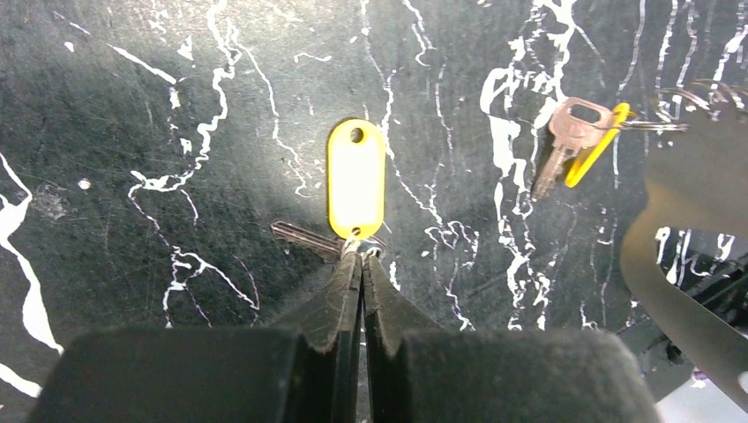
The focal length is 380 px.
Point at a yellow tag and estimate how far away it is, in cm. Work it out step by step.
Pixel: (354, 158)
Edge pixels: (328, 179), (384, 179)
Size in pixels = 384 − 328 = 56 px
True size ≈ 2.3 cm
Distance from the camera = focal length × true size / size in pixels = 380 × 2.3 / 56 = 15.6 cm
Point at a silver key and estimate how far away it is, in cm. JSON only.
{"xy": [578, 134], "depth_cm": 18.6}
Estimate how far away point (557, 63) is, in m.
0.183
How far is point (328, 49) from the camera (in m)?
0.135
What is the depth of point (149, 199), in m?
0.125
